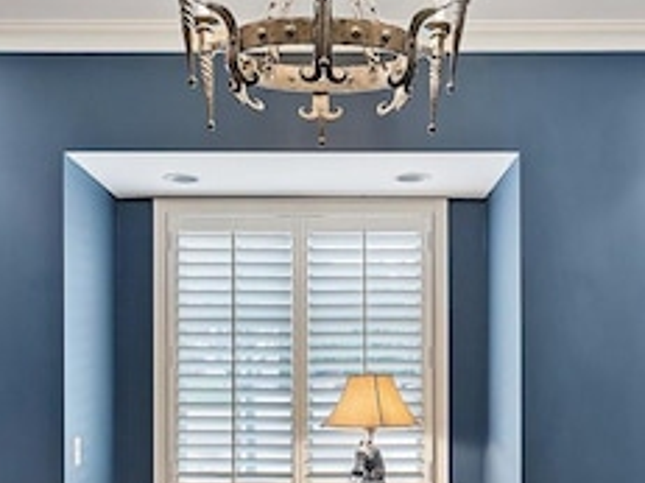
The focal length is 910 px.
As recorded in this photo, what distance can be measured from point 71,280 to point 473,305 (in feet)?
6.90

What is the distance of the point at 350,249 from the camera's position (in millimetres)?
4983

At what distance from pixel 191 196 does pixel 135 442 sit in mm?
1360

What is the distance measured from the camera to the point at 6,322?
3998 mm

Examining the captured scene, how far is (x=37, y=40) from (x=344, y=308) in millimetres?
1987

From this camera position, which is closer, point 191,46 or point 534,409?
point 191,46

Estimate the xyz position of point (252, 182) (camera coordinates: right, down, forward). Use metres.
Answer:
(-0.35, -0.27, 4.68)

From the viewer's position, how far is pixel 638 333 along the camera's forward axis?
3937mm

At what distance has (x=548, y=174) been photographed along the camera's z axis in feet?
13.3

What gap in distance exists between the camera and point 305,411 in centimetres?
487

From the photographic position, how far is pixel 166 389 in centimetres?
488

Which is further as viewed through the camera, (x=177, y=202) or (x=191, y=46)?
(x=177, y=202)

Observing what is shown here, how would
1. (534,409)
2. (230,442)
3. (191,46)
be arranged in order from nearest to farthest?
1. (191,46)
2. (534,409)
3. (230,442)

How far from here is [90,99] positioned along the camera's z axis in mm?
4139

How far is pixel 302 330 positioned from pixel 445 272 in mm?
828

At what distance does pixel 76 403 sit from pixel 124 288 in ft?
3.14

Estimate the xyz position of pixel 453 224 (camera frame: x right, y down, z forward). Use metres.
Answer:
(0.71, -0.07, 4.99)

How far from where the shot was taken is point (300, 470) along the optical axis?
4.82m

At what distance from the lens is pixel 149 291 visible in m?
4.96

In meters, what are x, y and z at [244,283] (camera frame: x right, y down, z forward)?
(-0.42, 0.24, 4.96)

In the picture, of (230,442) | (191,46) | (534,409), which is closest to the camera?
(191,46)

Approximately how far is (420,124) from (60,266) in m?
1.69
